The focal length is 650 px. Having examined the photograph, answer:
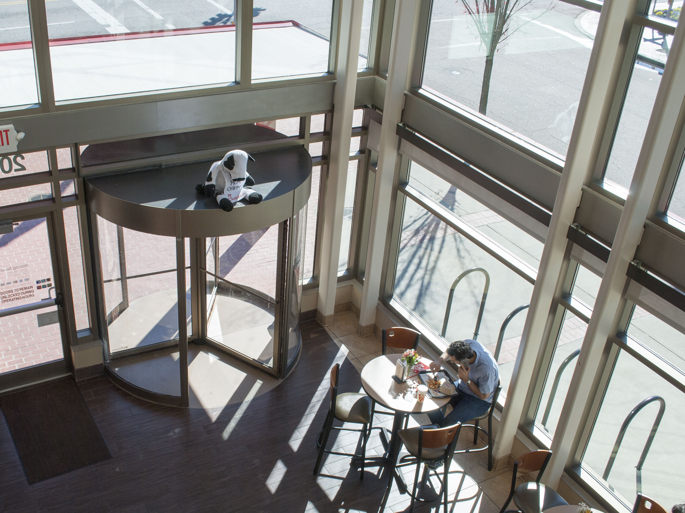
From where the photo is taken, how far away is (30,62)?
6.26m

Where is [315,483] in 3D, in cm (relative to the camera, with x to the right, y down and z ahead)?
(-28, 232, 664)

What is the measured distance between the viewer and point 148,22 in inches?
264

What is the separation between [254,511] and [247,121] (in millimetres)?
4225

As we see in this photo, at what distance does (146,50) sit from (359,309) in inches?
174

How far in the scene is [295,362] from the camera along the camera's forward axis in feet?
27.3

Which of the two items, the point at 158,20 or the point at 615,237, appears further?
the point at 158,20

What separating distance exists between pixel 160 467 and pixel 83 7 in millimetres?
4654

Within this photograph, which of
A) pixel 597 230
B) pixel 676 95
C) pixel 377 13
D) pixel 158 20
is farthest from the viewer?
pixel 377 13

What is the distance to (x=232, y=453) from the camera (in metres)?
6.93

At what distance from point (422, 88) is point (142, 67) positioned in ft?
10.4

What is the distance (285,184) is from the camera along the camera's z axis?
708 centimetres

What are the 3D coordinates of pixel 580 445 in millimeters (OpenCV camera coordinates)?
(2323, 1845, 6349)

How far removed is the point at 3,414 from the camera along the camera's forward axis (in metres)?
7.25

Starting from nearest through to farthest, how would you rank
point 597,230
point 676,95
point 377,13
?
point 676,95 → point 597,230 → point 377,13

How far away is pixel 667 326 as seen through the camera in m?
5.38

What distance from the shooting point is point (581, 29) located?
573 centimetres

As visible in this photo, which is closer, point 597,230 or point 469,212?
point 597,230

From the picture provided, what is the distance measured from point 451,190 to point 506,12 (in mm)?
1999

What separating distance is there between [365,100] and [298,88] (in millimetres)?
1036

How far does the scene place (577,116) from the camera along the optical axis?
540 centimetres

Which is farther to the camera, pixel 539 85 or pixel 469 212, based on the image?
pixel 469 212

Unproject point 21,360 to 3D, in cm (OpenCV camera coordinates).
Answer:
(-370, 121, 751)
